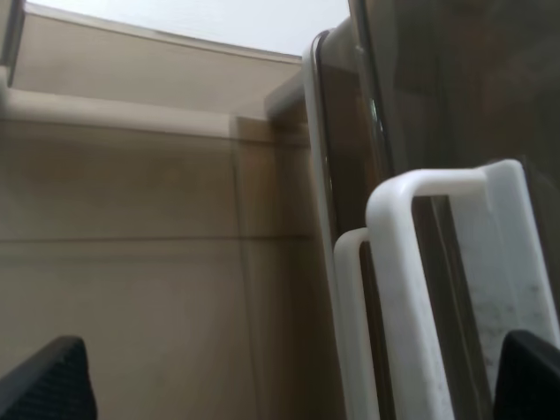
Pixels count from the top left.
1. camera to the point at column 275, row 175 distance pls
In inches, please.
Looks like 14.8 in.
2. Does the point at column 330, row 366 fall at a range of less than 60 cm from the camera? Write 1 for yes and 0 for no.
1
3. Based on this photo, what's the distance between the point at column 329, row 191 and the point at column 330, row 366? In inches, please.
Straight line: 5.9 in.
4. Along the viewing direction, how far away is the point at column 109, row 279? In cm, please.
30.5 cm from the camera.
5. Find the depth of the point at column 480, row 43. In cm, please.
Roughly 20.5 cm.
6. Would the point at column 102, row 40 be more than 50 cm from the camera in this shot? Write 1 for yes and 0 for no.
0
